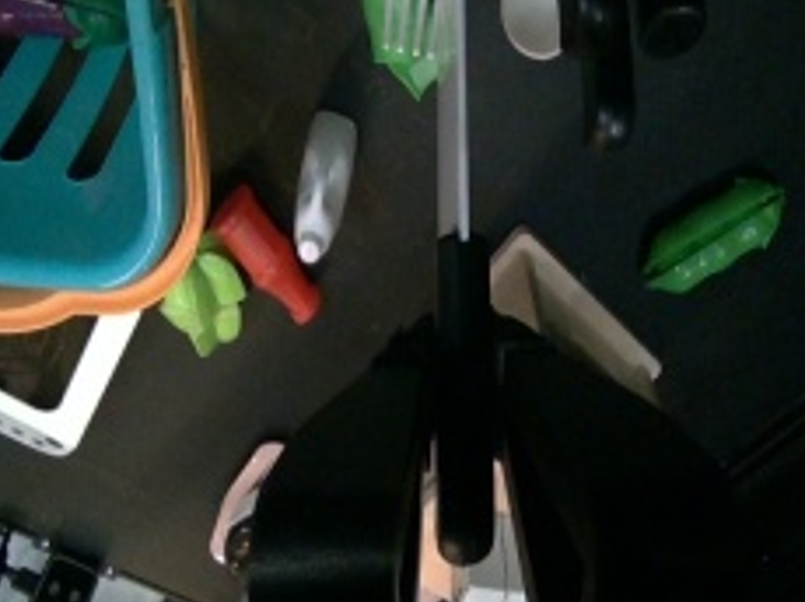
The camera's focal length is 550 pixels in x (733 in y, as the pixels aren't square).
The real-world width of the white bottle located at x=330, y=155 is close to 2 cm.
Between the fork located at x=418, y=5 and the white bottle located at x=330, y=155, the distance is 7 cm.
